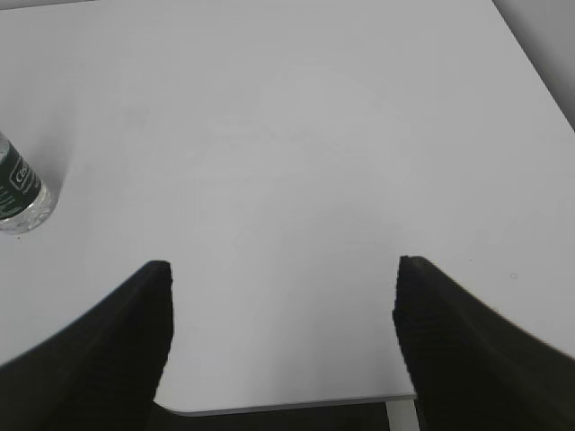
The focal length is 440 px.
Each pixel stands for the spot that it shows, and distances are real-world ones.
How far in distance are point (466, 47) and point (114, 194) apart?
44.4cm

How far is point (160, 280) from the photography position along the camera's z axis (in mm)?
109

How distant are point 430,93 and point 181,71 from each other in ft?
0.980

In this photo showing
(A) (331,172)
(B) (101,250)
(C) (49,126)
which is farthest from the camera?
(C) (49,126)

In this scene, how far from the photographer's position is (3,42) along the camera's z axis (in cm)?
60.4

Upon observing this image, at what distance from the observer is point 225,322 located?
35.4 centimetres

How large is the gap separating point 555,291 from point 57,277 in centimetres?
41.6

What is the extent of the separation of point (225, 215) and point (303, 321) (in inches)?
4.94

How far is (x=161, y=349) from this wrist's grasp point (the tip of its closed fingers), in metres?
0.035

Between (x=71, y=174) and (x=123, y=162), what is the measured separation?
53mm

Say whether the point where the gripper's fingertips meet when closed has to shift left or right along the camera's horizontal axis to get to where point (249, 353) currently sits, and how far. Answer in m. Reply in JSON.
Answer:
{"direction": "left", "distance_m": 0.030}

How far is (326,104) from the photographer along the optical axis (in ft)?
1.636

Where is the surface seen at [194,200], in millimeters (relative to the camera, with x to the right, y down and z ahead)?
(-92, 1, 429)

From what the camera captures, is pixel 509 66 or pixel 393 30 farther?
pixel 393 30

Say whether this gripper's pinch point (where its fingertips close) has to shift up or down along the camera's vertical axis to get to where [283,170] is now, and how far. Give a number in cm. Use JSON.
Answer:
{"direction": "up", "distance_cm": 5.5}

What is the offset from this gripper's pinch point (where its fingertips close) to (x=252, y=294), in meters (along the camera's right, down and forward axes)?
(-0.030, 0.054, 0.246)

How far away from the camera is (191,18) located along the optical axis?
2.017 feet

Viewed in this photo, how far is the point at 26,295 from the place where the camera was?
0.379 m

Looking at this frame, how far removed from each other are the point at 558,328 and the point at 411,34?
38.7cm

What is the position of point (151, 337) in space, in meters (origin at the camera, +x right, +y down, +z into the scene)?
(-0.032, 0.032, 0.103)

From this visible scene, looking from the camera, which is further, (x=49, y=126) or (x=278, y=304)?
(x=49, y=126)

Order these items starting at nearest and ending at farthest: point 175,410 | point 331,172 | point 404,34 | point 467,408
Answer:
point 467,408 < point 175,410 < point 331,172 < point 404,34

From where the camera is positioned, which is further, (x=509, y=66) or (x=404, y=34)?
(x=404, y=34)

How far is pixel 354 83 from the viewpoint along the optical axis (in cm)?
51.8

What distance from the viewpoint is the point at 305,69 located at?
53.7 centimetres

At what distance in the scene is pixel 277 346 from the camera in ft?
1.119

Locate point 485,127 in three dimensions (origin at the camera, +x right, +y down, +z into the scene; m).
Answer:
(0.205, -0.075, 0.465)
